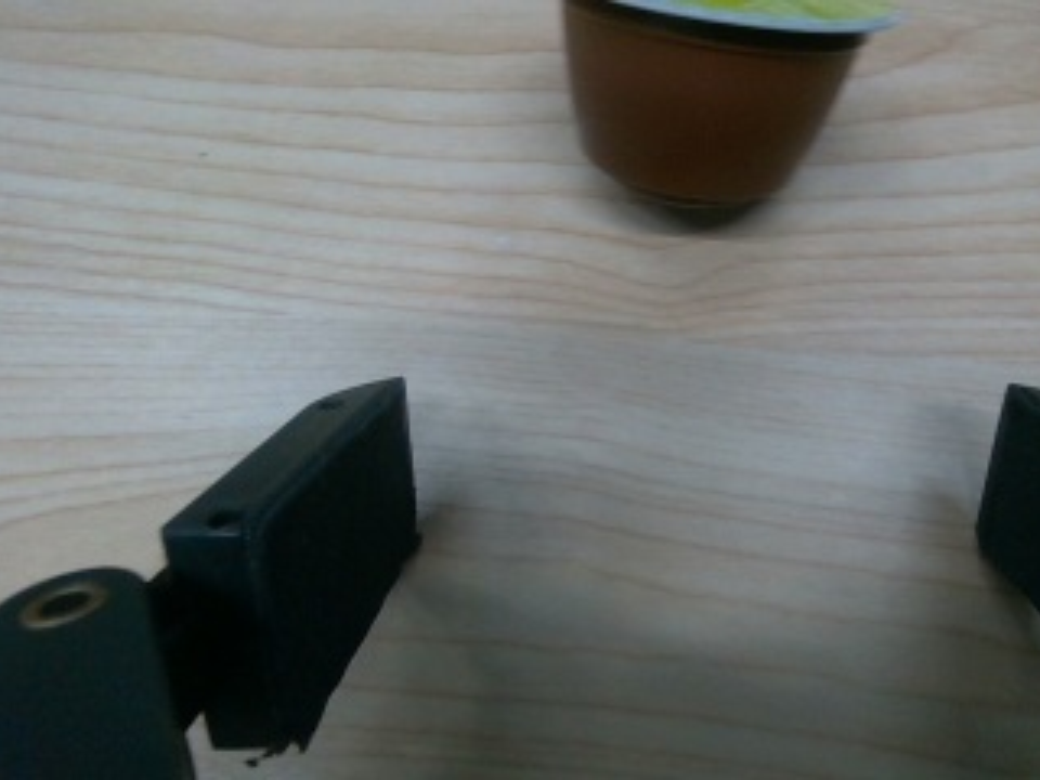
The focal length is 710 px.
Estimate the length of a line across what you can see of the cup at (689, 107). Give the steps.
Actual span ~ 3.9 cm
Edges: (574, 92), (819, 125)
Span in the image = sqrt((819 - 574)**2 + (125 - 92)**2) = 247 px
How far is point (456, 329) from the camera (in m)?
0.117
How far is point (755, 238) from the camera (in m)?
0.126
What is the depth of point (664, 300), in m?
0.119
